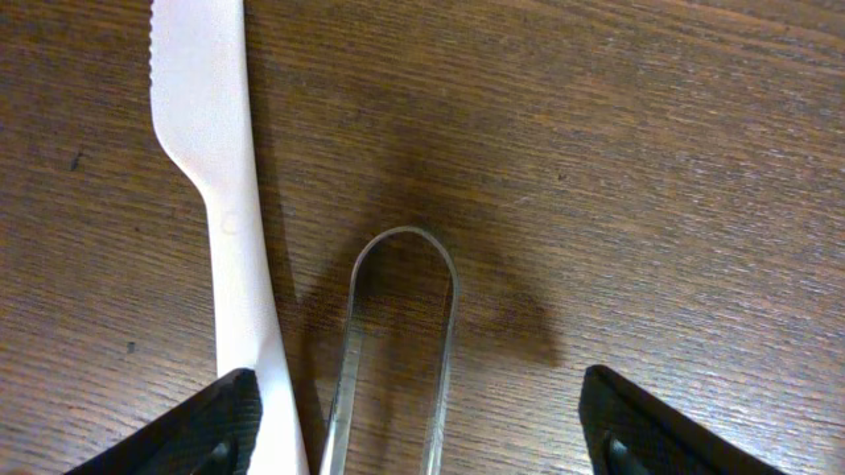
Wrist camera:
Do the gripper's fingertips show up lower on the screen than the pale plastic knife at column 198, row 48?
yes
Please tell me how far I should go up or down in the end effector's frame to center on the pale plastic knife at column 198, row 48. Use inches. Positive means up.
2.7
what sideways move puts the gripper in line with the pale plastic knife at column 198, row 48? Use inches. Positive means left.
2.0
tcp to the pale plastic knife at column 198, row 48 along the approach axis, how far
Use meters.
0.036
